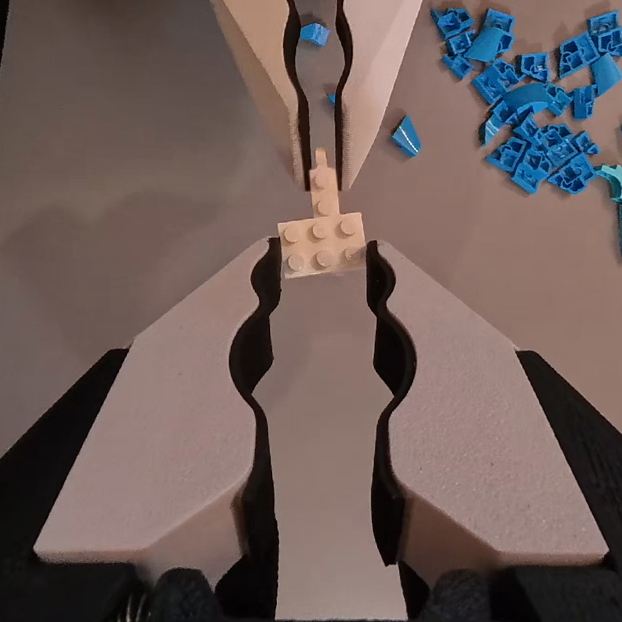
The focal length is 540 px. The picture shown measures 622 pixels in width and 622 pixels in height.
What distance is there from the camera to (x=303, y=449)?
29.0 centimetres

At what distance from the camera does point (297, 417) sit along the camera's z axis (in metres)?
0.287

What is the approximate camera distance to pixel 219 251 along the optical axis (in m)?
0.272

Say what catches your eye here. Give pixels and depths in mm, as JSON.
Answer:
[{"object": "wide plate", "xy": [320, 242], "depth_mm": 151}, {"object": "narrow plate", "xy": [323, 193], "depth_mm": 157}]

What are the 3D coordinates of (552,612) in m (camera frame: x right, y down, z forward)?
(0.026, 0.032, 0.058)

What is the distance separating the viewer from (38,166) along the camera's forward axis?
25.7cm

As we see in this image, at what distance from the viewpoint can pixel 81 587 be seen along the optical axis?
62mm

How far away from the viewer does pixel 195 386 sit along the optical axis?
8.8 cm

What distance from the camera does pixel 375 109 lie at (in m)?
0.153

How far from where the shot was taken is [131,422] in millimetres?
83
